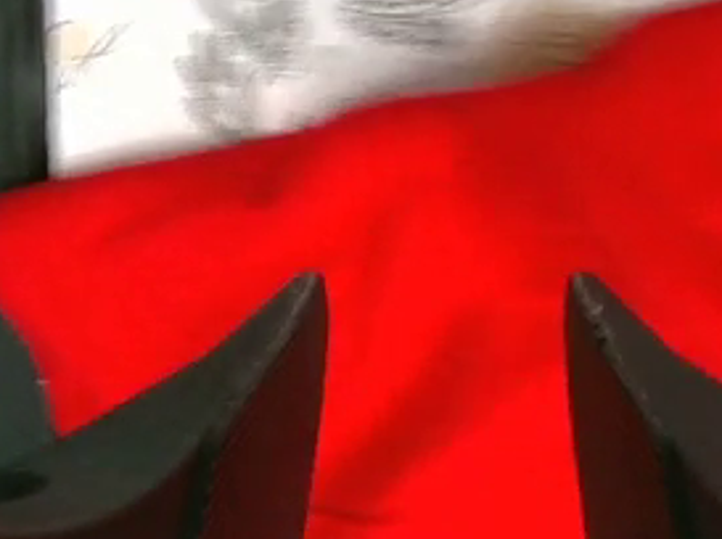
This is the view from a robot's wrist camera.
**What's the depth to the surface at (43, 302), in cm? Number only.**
25.6

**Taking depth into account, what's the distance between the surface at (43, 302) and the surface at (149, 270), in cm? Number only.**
3.0

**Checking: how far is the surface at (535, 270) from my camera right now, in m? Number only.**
0.225

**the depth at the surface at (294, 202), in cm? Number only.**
22.3

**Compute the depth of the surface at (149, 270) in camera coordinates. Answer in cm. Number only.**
24.4

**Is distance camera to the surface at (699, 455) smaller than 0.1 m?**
yes

